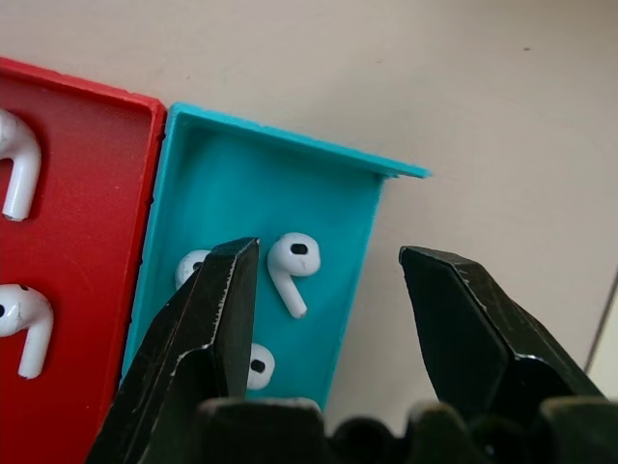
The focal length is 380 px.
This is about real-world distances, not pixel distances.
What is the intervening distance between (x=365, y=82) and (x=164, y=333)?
10.3 cm

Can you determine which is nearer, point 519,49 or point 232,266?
point 232,266

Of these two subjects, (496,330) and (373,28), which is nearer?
(496,330)

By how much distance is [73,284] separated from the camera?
116 millimetres

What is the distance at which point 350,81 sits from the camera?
0.127 m

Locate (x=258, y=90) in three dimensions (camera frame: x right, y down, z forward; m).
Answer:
(-0.015, -0.045, 0.121)

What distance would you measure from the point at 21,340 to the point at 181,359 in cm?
9.1

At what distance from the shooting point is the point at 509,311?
67 mm

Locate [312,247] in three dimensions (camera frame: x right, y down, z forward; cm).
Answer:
(0.3, 0.5, 12.1)

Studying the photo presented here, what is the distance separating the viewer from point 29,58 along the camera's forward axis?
0.343 ft

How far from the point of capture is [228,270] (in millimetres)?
78

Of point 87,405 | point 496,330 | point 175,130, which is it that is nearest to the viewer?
point 496,330

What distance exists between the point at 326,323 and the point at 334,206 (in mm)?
41

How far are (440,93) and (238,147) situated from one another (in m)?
0.074

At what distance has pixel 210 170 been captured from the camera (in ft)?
0.388

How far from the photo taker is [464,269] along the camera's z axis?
7.7 cm

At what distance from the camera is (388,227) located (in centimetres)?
13.4

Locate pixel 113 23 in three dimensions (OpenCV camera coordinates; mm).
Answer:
(-55, -60, 108)

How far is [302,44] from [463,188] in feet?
0.248

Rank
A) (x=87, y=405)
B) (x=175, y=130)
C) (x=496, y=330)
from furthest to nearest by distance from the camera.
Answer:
(x=87, y=405), (x=175, y=130), (x=496, y=330)

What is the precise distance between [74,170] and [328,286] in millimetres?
87

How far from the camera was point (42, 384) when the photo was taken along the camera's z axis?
118 mm

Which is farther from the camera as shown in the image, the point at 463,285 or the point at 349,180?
the point at 349,180
